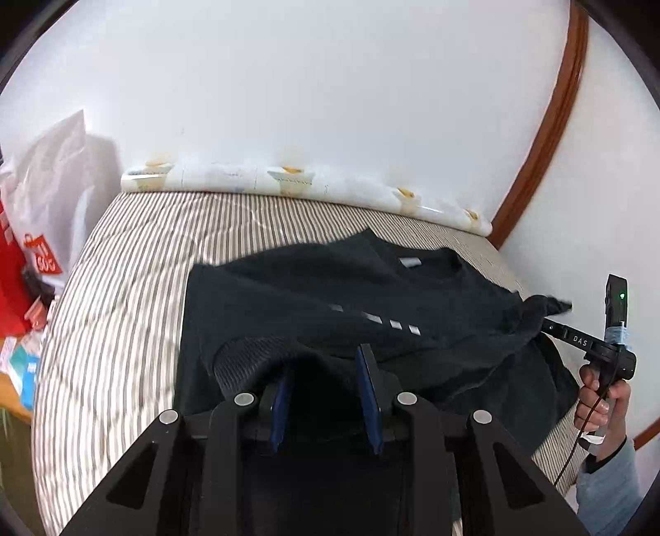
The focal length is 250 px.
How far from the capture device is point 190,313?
0.665 feet

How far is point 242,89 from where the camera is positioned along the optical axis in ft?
1.007

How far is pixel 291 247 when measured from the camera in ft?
0.959

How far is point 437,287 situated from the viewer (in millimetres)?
339

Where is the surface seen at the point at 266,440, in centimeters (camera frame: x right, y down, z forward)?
(-1.7, 4.6, 6.5)

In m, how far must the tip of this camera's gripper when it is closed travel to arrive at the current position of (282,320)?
0.093

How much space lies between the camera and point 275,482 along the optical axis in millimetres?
141

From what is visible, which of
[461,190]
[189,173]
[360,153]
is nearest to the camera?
[189,173]

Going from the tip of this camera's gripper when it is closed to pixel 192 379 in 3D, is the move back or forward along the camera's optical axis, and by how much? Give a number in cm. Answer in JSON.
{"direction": "forward", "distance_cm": 3.6}

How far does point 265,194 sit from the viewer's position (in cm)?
41.3

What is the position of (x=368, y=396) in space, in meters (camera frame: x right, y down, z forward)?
(0.016, 0.039, 0.084)

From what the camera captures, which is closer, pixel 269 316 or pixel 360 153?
pixel 269 316

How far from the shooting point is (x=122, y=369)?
0.161 metres

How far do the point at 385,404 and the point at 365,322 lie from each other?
0.171 meters

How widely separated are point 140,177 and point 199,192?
4.46 inches

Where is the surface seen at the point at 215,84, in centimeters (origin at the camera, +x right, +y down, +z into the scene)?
(-17.6, -32.3, 28.4)

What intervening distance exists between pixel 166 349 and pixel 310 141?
400mm

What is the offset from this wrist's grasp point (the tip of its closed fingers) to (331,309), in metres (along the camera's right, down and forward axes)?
(0.006, -0.012, 0.117)

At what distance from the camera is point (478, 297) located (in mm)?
348

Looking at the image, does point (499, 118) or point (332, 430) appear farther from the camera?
point (499, 118)

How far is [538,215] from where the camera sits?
1.842 ft

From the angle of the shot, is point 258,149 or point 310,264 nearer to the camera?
point 310,264

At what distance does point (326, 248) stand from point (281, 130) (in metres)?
0.249

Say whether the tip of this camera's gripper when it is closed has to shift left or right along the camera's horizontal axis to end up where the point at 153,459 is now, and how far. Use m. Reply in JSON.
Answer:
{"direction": "left", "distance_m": 0.052}

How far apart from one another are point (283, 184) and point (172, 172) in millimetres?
191

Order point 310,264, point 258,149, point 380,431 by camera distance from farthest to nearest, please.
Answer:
point 258,149 > point 310,264 > point 380,431

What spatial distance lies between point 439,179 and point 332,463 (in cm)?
60.5
